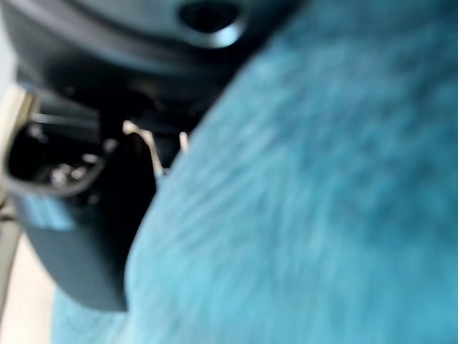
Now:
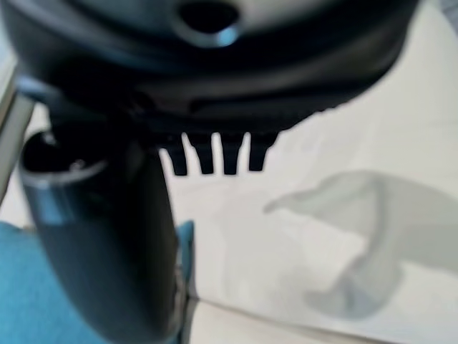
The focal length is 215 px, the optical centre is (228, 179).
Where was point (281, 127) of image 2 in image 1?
on the gripper
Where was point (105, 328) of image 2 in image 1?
on the gripper
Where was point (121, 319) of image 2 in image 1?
on the gripper
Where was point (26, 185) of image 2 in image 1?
on the gripper
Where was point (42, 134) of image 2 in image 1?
on the gripper
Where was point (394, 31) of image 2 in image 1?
on the gripper
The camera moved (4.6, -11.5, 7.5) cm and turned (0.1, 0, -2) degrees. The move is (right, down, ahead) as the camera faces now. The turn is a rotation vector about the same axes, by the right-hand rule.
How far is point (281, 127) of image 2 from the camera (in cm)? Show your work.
Match in image 1: it moves with the camera, so can't triangulate
Depth ≈ 7.7 cm
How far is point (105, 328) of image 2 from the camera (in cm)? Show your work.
Match in image 1: it moves with the camera, so can't triangulate
Depth ≈ 6.6 cm
